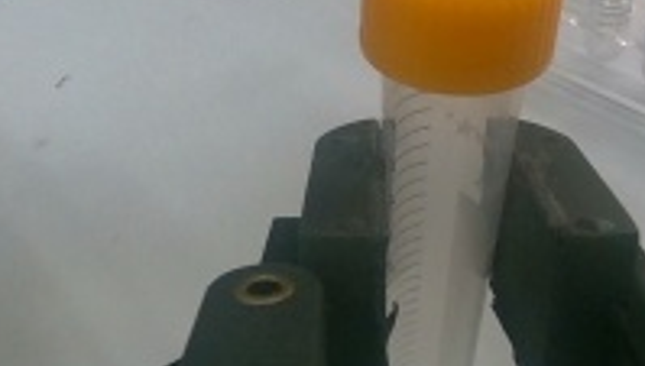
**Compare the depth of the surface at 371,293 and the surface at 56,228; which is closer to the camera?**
the surface at 371,293

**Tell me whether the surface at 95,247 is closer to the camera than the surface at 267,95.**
yes

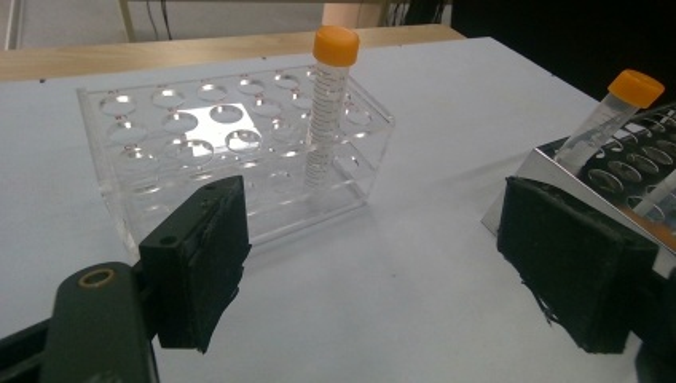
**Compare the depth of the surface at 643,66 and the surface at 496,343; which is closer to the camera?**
the surface at 496,343

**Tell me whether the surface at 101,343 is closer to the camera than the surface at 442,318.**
yes

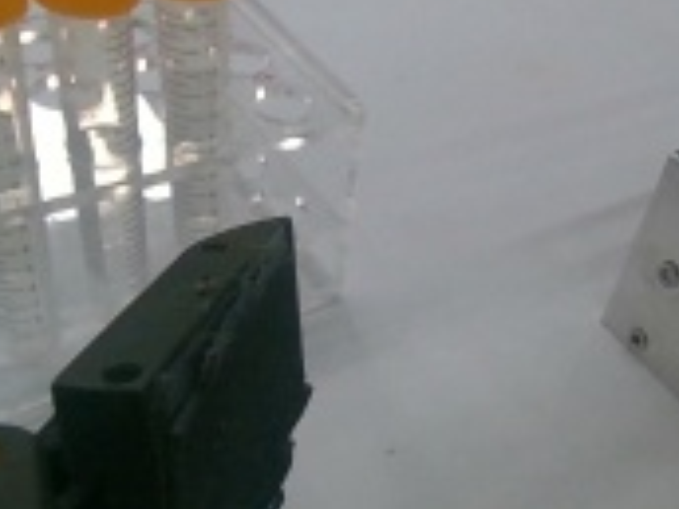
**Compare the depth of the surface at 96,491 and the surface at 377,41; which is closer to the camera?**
the surface at 96,491

